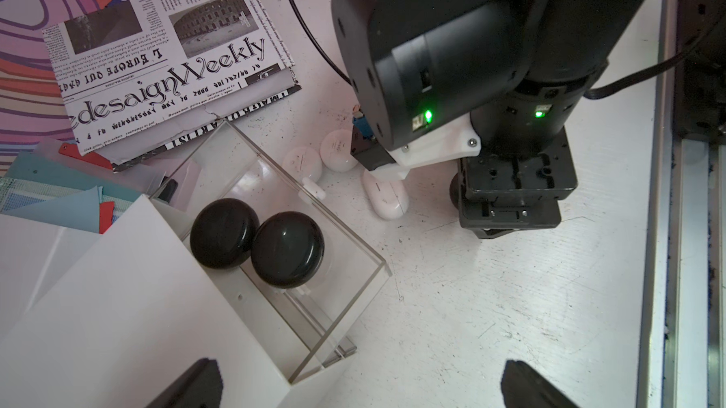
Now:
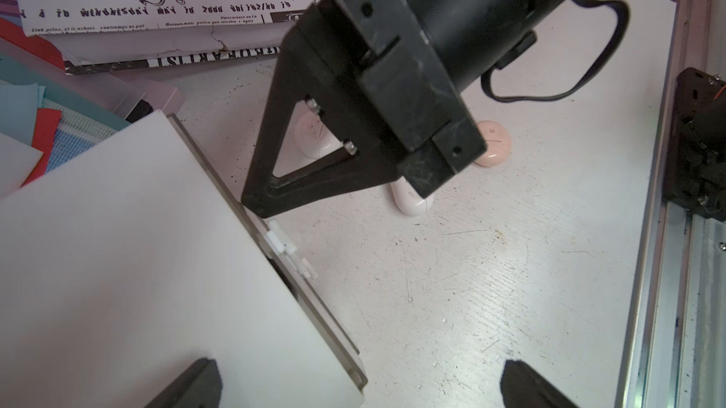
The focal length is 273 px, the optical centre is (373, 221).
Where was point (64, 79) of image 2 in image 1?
[114, 177]
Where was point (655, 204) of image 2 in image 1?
[665, 146]
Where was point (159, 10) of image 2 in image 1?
[163, 106]
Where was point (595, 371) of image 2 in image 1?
[608, 342]
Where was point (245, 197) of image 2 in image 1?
moved
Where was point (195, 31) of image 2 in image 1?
[192, 112]
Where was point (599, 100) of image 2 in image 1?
hidden
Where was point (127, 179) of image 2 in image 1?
[127, 250]
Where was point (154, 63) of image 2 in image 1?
[170, 146]
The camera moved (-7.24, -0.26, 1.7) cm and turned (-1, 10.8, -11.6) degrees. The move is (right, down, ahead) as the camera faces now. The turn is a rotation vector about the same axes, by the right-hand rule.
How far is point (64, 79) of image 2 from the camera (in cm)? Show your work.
Same point in image 1: (114, 177)
Lens distortion: small, but non-square pixels can throw off triangulation
Depth by eye ≈ 25.1 cm
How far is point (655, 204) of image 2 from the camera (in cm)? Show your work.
Same point in image 1: (665, 146)
Lens distortion: small
Corrected for the turn = (665, 146) rotated by (1, -10.8, 11.6) degrees = (581, 199)
Parallax in x = 581 − 655 = -74 px
Pixels from centre = 581 − 373 = 208 px
Depth = (focal length × move right − pixels from centre × move ahead) / parallax = (273 × (-7.24) − 208 × 1.7) / (-74) = (-1976.52 − 353.6) / (-74) = -2330.12 / (-74) = 31.5 cm
